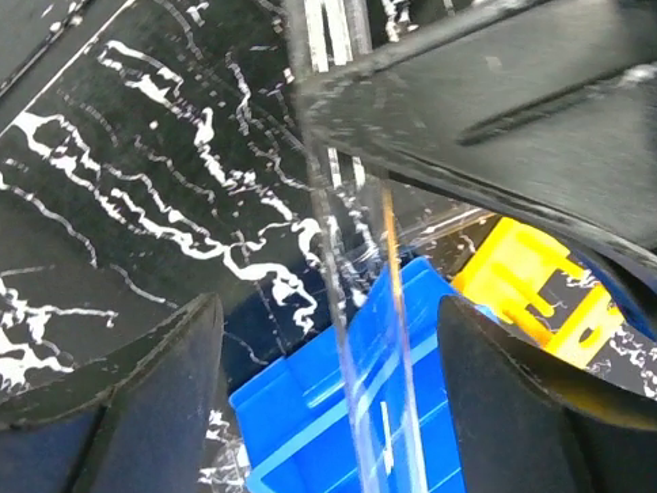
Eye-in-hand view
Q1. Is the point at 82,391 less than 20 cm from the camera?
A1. Yes

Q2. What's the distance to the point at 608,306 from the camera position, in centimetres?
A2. 38.9

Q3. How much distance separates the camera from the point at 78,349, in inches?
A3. 14.1

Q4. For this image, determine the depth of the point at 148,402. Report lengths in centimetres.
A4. 8.9

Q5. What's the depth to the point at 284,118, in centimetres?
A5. 33.7

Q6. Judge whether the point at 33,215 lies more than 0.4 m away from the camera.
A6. No

